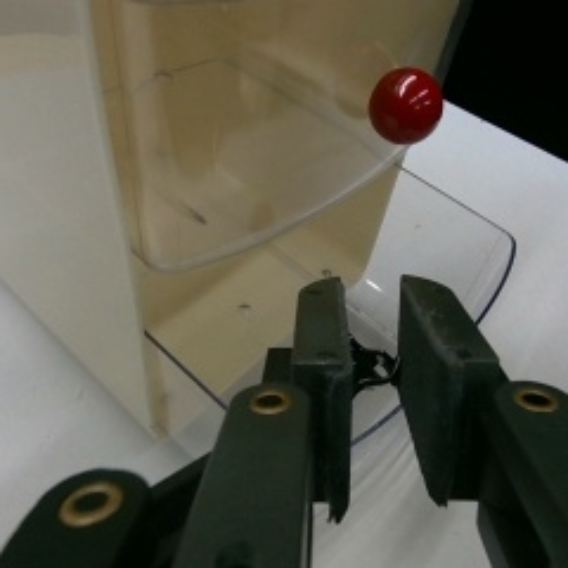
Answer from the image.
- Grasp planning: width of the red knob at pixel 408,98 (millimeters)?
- 16 millimeters
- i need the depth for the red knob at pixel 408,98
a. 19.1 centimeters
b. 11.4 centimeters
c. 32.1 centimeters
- b
